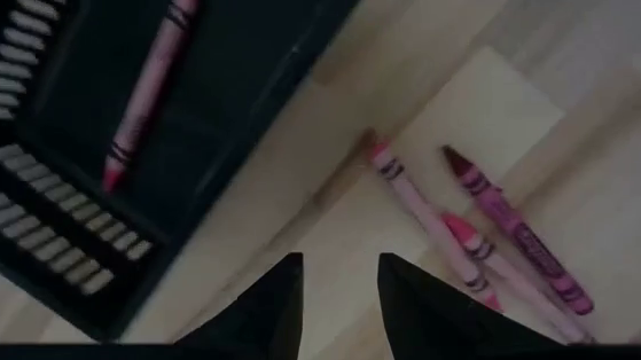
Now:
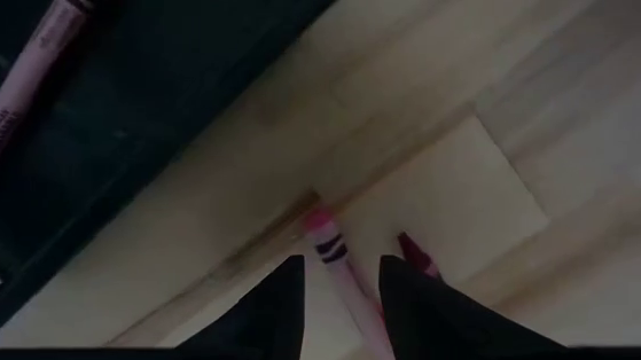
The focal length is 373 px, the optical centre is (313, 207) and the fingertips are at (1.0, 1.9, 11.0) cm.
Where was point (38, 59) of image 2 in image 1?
[157, 69]
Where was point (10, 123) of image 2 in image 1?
[142, 124]
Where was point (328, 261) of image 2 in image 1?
[390, 179]
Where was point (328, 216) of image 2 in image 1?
[385, 144]
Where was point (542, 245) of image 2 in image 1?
[562, 134]
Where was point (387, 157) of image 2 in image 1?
[422, 89]
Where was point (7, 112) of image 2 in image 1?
[140, 115]
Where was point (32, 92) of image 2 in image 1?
[154, 98]
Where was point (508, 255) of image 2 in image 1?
[535, 147]
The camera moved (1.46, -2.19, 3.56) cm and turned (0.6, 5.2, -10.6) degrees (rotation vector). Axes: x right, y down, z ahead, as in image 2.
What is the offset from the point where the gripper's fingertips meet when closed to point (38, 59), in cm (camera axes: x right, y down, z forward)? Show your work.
Match in image 1: (157, 69)
Lens distortion: small
With the camera's turn undone = (157, 69) rotated by (-0.6, -5.2, 10.6) degrees = (146, 38)
Shift in x = 146 - 38 = 108 px
Pixels from centre = 146 - 313 = -167 px
Depth = (focal length * move right - pixels from centre * move ahead) / shift = (373 * 1.46 - (-167) * 3.56) / 108 = (544.58 - (-594.52)) / 108 = 1139.1 / 108 = 10.5 cm
Right of the camera = (x - centre x) * depth / focal length = (38 - 313) * 10.5 / 373 = -7.7 cm
Down from the camera = (y - centre y) * depth / focal length = (59 - 207) * 10.5 / 373 = -4.2 cm
Offset = (right, down, depth) - fingertips = (-7.7, -4.2, 10.5) - (1.0, 1.9, 11.0) = (-8.7, -6.1, -0.5) cm
If I closed now, would that point be between the fingertips? no
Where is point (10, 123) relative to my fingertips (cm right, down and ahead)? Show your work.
Match in image 1: (142, 124)
Lens distortion: small
With the camera's turn undone = (142, 124) rotated by (-0.6, -5.2, 10.6) degrees = (119, 90)
Shift in x = 119 - 10 = 109 px
Pixels from centre = 119 - 313 = -194 px
Depth = (focal length * move right - pixels from centre * move ahead) / shift = (373 * 1.46 - (-194) * 3.56) / 109 = (544.58 - (-690.64)) / 109 = 1235.22 / 109 = 11.3 cm
Right of the camera = (x - centre x) * depth / focal length = (10 - 313) * 11.3 / 373 = -9.2 cm
Down from the camera = (y - centre y) * depth / focal length = (123 - 207) * 11.3 / 373 = -2.5 cm
Offset = (right, down, depth) - fingertips = (-9.2, -2.5, 11.3) - (1.0, 1.9, 11.0) = (-10.2, -4.4, 0.3) cm
If I closed now, would that point be between the fingertips? no
